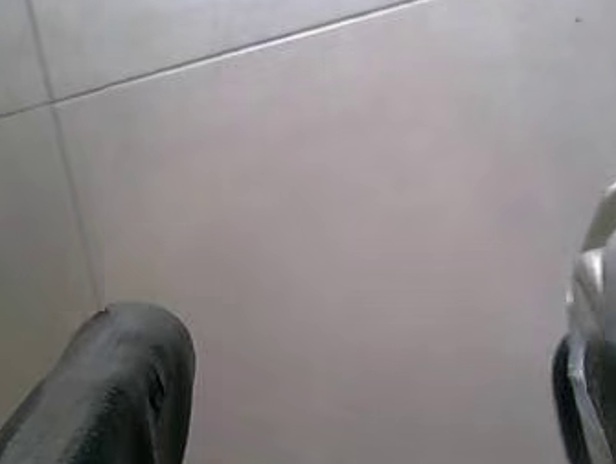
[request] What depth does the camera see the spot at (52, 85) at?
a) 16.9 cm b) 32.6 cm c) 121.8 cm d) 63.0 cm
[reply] d) 63.0 cm
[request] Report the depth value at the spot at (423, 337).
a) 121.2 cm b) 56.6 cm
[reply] b) 56.6 cm
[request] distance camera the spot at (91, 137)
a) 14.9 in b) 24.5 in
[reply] b) 24.5 in
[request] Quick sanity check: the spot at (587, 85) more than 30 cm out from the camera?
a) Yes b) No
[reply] a) Yes
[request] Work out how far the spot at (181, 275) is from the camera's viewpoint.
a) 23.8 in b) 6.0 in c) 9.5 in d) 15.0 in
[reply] a) 23.8 in
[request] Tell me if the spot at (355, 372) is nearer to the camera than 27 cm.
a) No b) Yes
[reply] a) No
